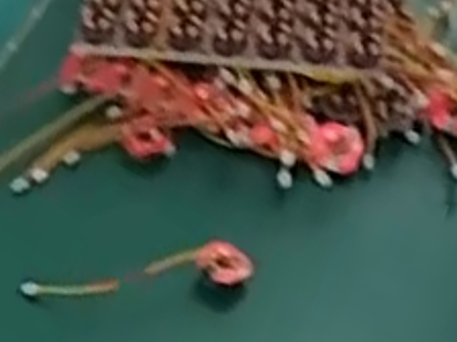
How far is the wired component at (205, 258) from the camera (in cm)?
48.0
